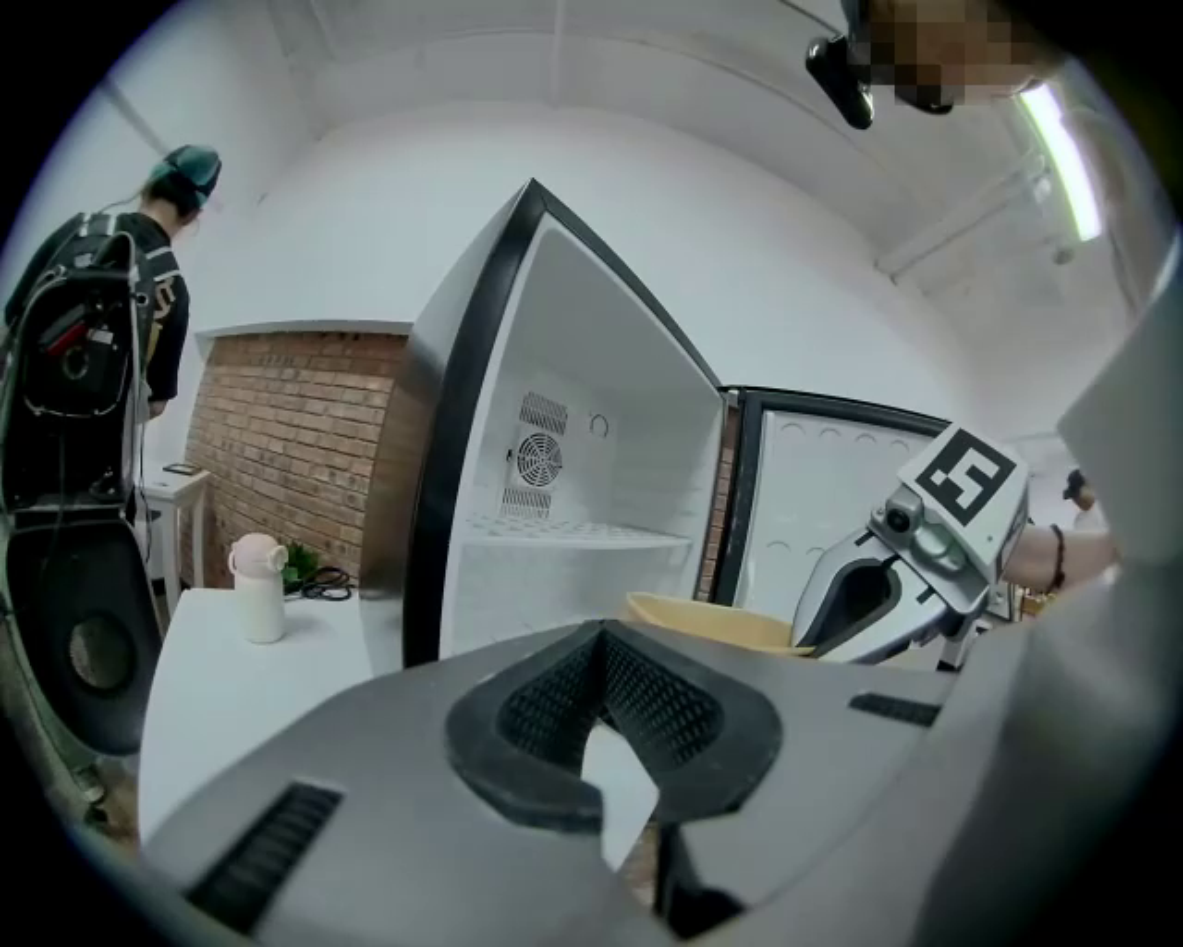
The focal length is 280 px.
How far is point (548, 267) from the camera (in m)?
0.201
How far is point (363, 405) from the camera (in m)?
0.799
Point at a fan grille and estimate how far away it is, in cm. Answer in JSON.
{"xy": [540, 459], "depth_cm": 41.6}
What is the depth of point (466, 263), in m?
0.182
